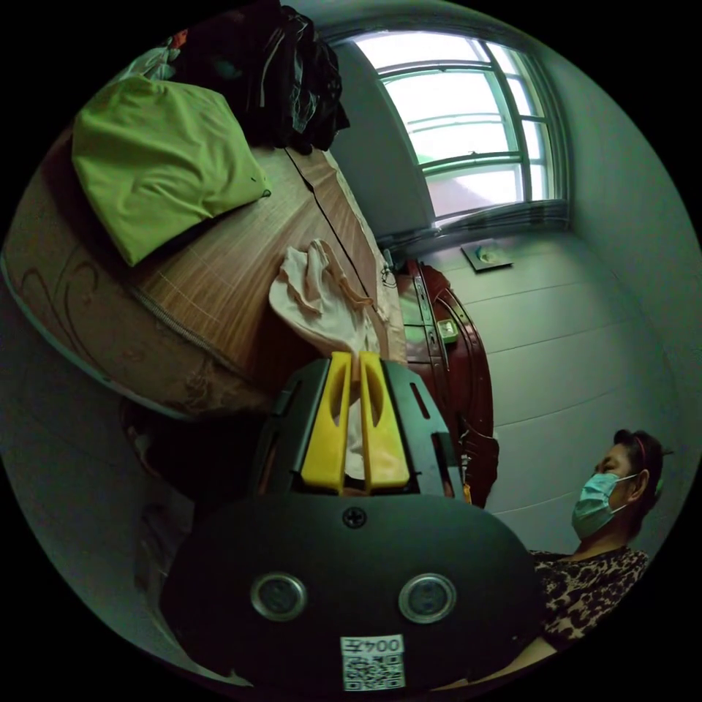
Could you estimate how far point (470, 258) is from the camera? Don't use digits.
eleven feet
How far away from the viewer does point (500, 469) sit? Don't use digits.
seven feet
Is point (235, 287) at a shallower depth than point (441, 384)?
yes
depth of point (472, 237)
Don't use digits.
eleven feet
